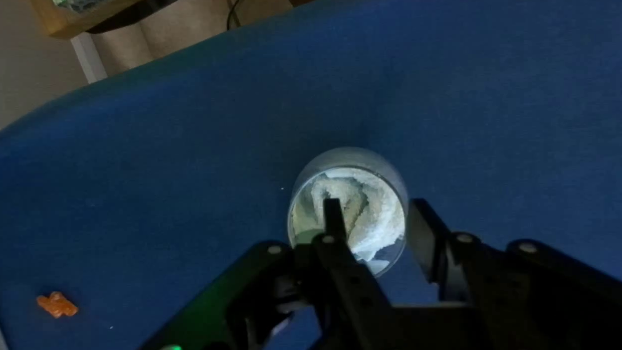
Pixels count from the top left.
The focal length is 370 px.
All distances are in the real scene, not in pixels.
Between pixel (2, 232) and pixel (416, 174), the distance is 41.1 cm.
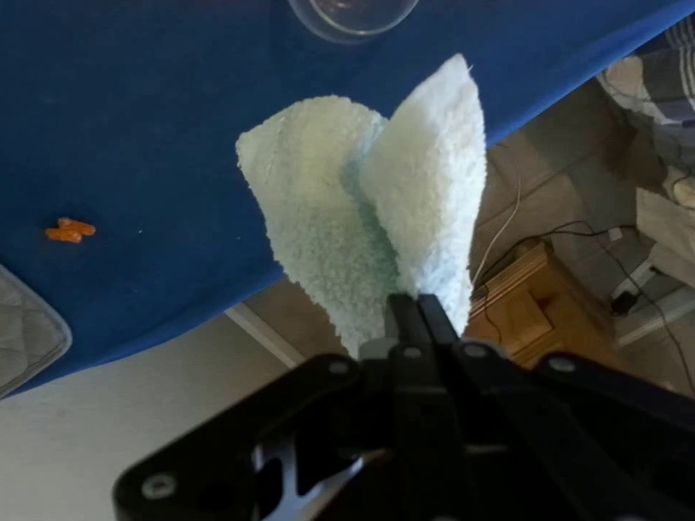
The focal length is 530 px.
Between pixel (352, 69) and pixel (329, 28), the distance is 10.2 cm.
